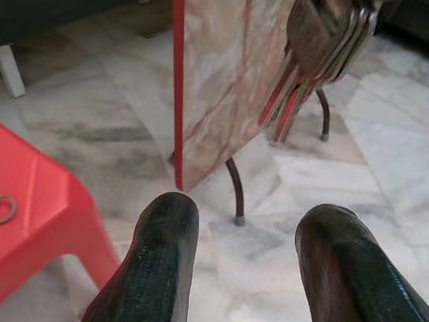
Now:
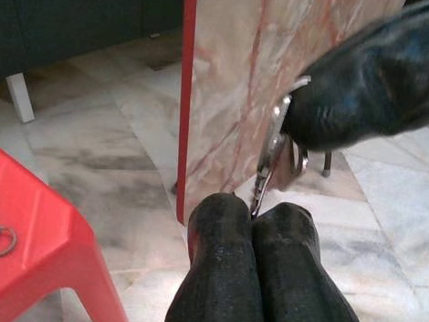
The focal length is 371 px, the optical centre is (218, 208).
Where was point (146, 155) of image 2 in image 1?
[142, 126]
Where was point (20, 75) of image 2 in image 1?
[8, 47]
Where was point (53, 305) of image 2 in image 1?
[57, 277]
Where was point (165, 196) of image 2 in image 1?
[163, 166]
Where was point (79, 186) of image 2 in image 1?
[76, 159]
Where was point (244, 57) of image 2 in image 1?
[237, 13]
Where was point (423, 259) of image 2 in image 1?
[423, 219]
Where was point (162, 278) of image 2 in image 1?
hidden
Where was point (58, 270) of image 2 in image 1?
[60, 236]
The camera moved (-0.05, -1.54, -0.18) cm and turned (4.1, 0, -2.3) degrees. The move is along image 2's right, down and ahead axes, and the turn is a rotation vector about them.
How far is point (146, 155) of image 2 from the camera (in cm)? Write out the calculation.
Match in image 1: (142, 126)
Lens distortion: small
Without the rotation = (142, 126) rotated by (-4.1, 0, 2.3) degrees = (146, 151)
Disparity in y = 151 - 155 = -4 px, too small to triangulate
Depth by eye ≈ 111.4 cm
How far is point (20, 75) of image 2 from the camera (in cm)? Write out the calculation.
Match in image 1: (8, 47)
Lens distortion: small
Without the rotation = (8, 47) rotated by (-4.1, 0, 2.3) degrees = (20, 70)
Disparity in y = 70 - 75 = -5 px, too small to triangulate
Depth by eye ≈ 99.3 cm
